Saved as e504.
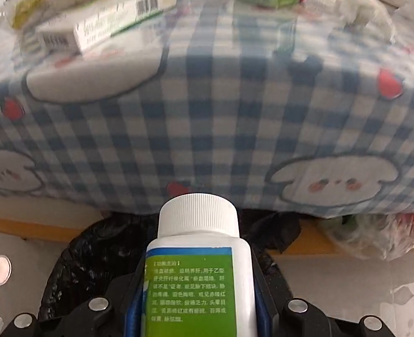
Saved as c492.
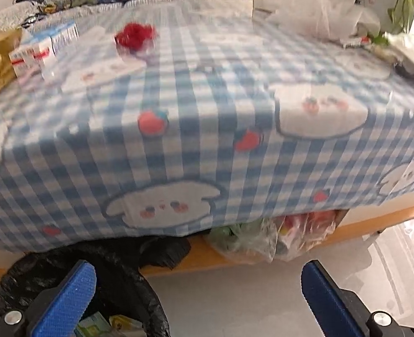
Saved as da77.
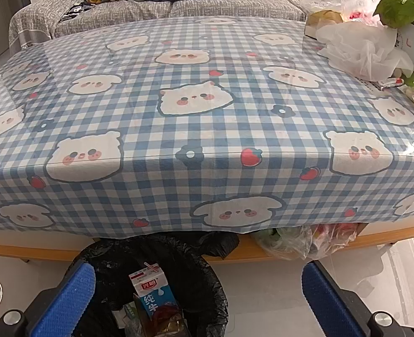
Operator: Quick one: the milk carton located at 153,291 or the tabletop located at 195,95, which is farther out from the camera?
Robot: the milk carton
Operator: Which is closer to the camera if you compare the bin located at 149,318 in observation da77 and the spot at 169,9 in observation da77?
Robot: the bin located at 149,318 in observation da77
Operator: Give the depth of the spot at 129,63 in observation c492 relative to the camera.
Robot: 27.8 centimetres
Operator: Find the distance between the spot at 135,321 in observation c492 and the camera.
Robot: 45.4 centimetres
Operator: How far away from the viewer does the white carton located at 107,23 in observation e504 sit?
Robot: 15.3 centimetres
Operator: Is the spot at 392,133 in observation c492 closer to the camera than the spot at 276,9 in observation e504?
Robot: no
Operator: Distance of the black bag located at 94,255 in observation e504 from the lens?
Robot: 28.1 centimetres
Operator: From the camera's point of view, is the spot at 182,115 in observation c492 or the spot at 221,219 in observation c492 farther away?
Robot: the spot at 221,219 in observation c492
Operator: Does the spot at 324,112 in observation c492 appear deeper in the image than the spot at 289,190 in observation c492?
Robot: no
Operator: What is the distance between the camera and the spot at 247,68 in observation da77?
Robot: 42.4 centimetres
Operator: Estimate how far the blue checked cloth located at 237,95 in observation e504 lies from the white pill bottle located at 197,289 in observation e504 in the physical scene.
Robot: 11.1 centimetres
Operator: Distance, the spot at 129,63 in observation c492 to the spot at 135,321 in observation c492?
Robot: 47.9 centimetres
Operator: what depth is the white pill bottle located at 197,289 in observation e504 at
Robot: 7.8 centimetres
